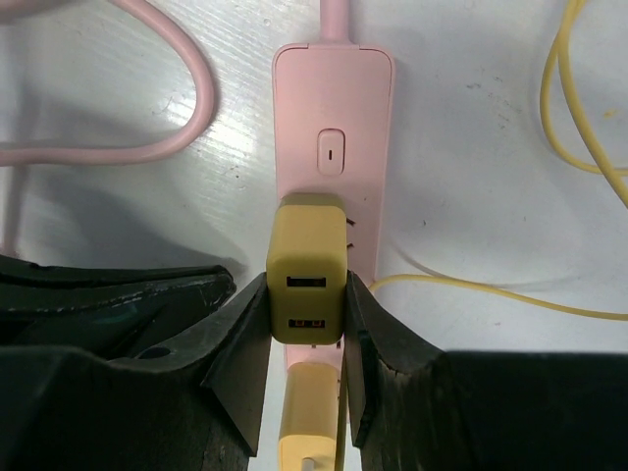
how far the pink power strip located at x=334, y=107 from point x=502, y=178 ~9.2 cm
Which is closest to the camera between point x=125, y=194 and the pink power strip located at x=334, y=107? the pink power strip located at x=334, y=107
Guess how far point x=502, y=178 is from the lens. ~17.7 cm
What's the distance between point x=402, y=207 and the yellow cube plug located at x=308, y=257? ~7.8 cm
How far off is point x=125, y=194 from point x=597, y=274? ~24.4 cm
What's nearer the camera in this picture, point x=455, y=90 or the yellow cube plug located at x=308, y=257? the yellow cube plug located at x=308, y=257
